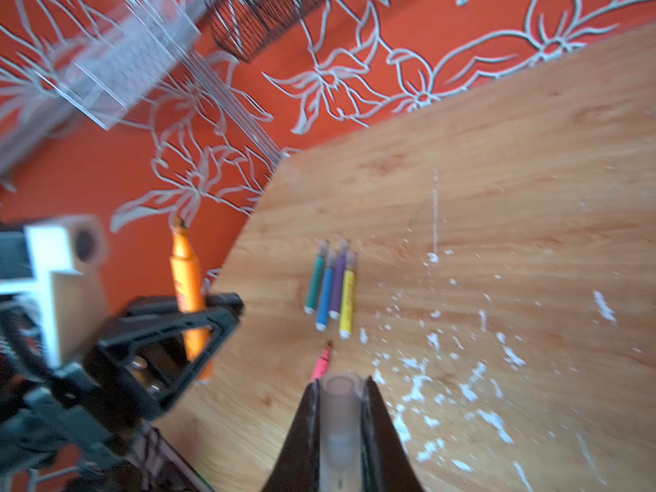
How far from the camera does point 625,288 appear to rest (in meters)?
0.24

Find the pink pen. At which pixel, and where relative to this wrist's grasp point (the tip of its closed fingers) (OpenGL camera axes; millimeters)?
[322,365], offset (-11, -105, -288)

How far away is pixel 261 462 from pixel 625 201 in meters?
0.52

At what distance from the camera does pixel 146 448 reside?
516 millimetres

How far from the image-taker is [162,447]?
0.50 metres

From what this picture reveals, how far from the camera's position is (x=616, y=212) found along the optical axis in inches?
10.75

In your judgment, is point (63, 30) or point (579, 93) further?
point (63, 30)

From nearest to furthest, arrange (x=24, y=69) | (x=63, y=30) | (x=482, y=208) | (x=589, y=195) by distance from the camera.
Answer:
(x=589, y=195) < (x=482, y=208) < (x=24, y=69) < (x=63, y=30)

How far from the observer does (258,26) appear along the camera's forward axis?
0.58 m

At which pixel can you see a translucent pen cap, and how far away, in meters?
(340, 409), 0.079 meters

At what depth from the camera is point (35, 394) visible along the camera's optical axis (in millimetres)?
166

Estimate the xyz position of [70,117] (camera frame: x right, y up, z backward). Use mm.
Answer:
(-509, 239, -565)

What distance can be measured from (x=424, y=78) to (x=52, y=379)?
68.0 cm

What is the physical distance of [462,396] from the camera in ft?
0.90

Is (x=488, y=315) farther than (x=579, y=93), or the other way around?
(x=579, y=93)

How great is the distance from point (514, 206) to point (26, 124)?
2.650 ft

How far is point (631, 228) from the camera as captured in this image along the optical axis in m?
0.26

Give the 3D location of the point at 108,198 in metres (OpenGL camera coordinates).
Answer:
(-0.466, 0.096, -0.608)

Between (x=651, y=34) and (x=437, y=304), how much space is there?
18.18 inches
